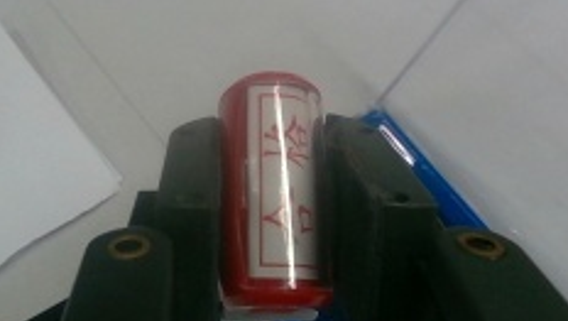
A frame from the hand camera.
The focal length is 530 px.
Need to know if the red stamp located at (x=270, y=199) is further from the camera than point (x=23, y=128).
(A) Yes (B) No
B

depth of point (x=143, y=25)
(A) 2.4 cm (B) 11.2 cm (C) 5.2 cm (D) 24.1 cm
D

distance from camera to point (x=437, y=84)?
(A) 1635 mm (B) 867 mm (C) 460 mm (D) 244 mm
D

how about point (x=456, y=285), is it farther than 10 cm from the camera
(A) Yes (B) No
B

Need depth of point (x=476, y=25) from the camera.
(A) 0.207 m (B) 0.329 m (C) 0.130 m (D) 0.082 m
A

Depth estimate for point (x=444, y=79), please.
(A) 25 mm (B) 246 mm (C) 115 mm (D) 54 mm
B

